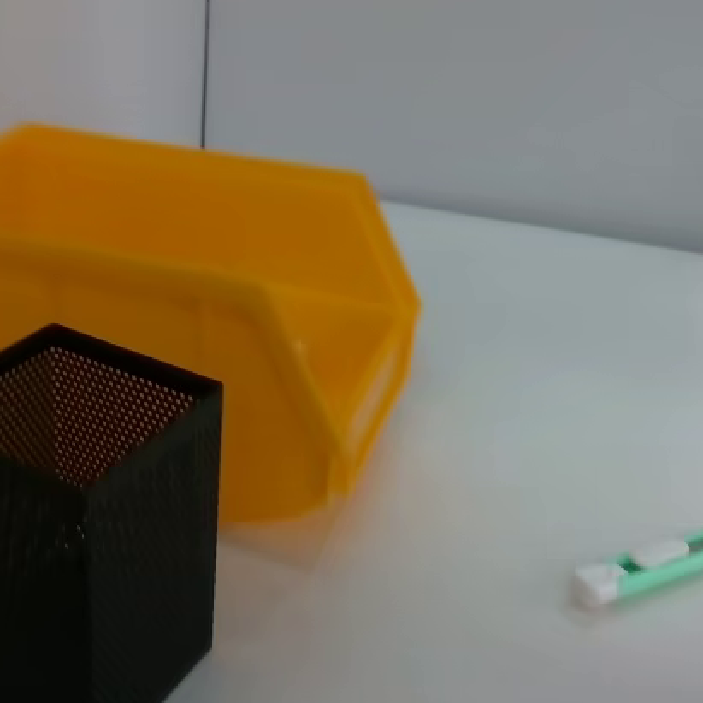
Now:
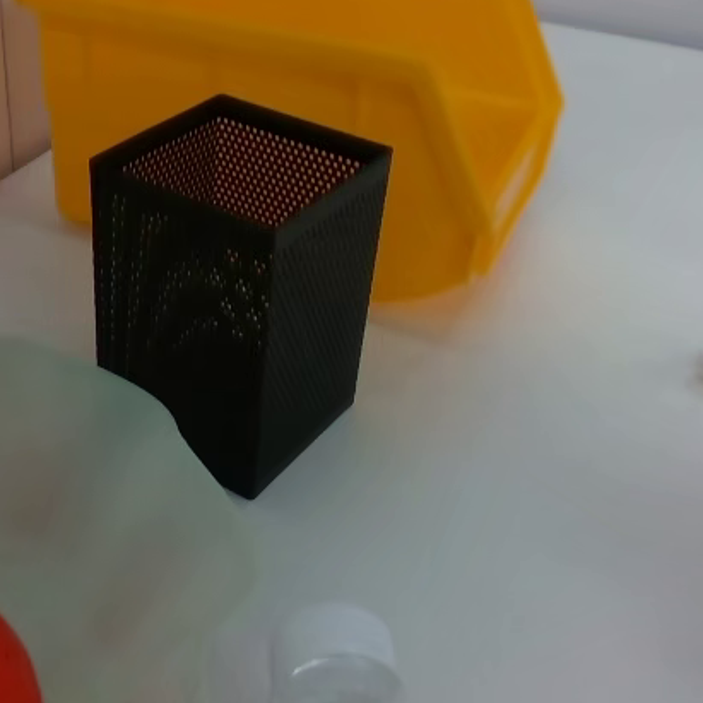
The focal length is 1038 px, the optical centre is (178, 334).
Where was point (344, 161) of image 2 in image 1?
[178, 395]
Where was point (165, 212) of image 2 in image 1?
out of view
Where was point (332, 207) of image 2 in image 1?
[158, 454]
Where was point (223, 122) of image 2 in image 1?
[57, 351]
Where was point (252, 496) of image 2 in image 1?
out of view
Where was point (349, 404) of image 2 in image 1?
[206, 650]
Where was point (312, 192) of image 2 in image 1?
[150, 425]
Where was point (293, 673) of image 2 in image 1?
out of view
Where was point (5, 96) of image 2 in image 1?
out of view
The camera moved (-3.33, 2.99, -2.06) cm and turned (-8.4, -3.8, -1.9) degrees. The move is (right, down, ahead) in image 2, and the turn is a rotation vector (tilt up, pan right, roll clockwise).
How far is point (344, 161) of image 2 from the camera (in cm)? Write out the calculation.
In image 1: (178, 395)
Lens distortion: small
With the camera's turn undone = (178, 395) rotated by (8.4, 3.8, 1.9) degrees = (248, 244)
Parallax in x = 248 − 344 = -96 px
Pixels from centre = 248 − 178 = 70 px
Depth = (focal length × move right − pixels from centre × move ahead) ÷ parallax = (1038 × (-3.33) − 70 × (-2.06)) ÷ (-96) = (-3456.54 − (-144.2)) ÷ (-96) = -3312.34 ÷ (-96) = 34.5 cm
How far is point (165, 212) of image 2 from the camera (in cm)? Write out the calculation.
In image 1: out of view, so can't triangulate
Estimated depth ≈ 31.8 cm
